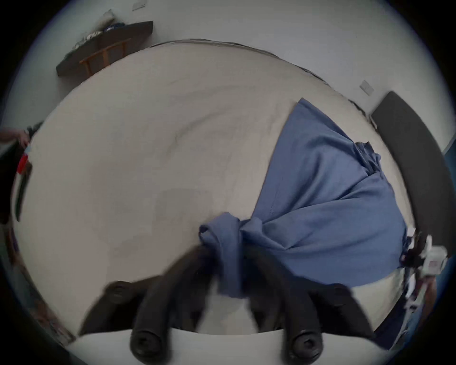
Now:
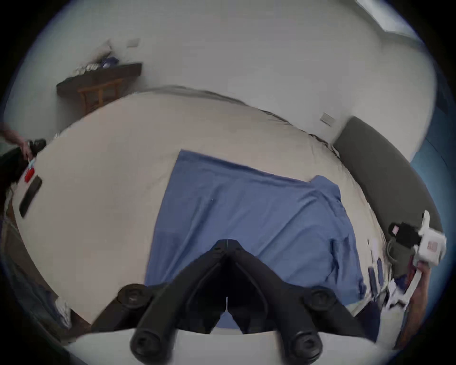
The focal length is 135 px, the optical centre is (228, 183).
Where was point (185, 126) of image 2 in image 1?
[218, 66]
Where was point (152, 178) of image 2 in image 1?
[180, 122]
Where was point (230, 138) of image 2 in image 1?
[280, 84]
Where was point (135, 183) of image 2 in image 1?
[150, 131]
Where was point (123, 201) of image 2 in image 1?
[128, 164]
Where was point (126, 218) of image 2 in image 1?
[133, 195]
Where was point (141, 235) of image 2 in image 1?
[165, 231]
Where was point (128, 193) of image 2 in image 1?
[136, 150]
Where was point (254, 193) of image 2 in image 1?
[330, 154]
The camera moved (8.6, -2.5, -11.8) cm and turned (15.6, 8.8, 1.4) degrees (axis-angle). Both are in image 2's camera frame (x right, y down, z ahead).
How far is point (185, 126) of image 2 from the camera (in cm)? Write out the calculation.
Match in image 1: (218, 66)
Lens distortion: too large to triangulate
Estimated depth ≈ 50.7 cm
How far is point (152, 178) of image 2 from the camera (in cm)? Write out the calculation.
Match in image 1: (180, 122)
Lens distortion: too large to triangulate
Estimated depth ≈ 28.9 cm
